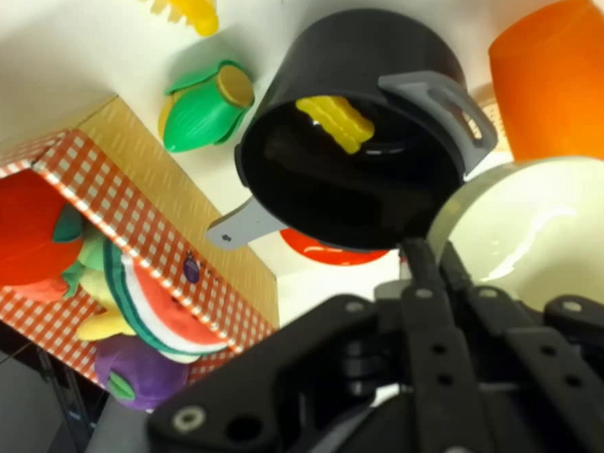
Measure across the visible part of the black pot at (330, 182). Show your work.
True size ≈ 13.1 cm
Edges: (316, 238), (428, 29)
Apparent size = √((428 - 316)² + (238 - 29)²) = 237 px
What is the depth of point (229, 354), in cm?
45.9
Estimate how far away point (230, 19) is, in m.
0.295
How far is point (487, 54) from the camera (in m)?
0.286
